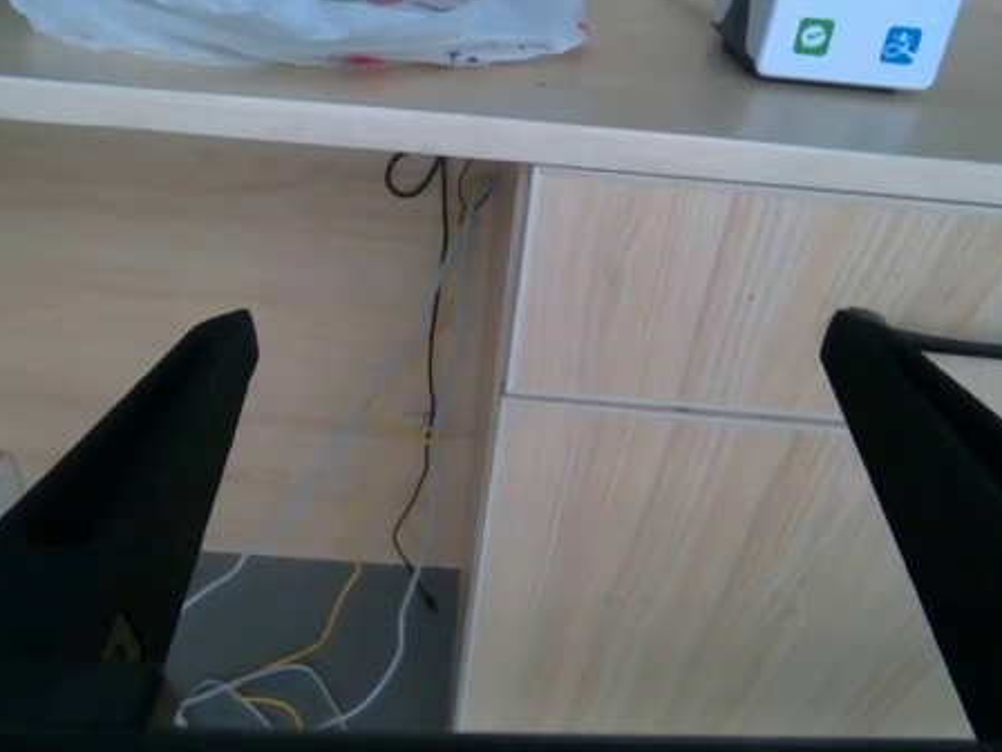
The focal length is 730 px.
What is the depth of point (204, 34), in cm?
31.7
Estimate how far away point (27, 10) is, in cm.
34.2
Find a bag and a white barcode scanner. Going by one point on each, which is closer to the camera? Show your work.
Bag: pixel (240, 25), depth ≈ 30.4 cm
White barcode scanner: pixel (837, 14), depth ≈ 35.7 cm
Comparison: 30.4 < 35.7
Closer: bag
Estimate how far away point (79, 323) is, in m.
0.914
